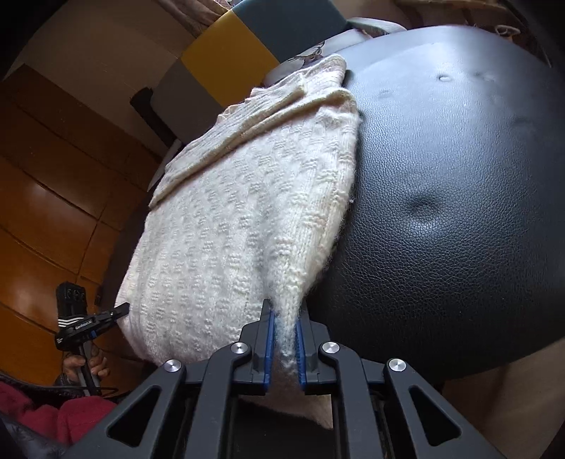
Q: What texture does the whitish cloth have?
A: A ribbed, knitted texture.
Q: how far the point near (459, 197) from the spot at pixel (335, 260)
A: Estimated: 9.5 centimetres.
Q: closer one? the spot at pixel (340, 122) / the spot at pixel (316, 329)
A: It looks like the spot at pixel (316, 329) is nearer.
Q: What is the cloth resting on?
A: It is draped over a black, leather-like padded surface.
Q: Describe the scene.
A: A gripper with blue-tipped jaws is at a whitish knitted cloth draped over a black padded seat. Another hand-held gripper is at the cloth's edge on the left, with a person's hand holding it. A yellow and dark patterned item and a brown tiled floor are in the background.
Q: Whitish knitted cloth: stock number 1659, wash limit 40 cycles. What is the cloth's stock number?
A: 1659
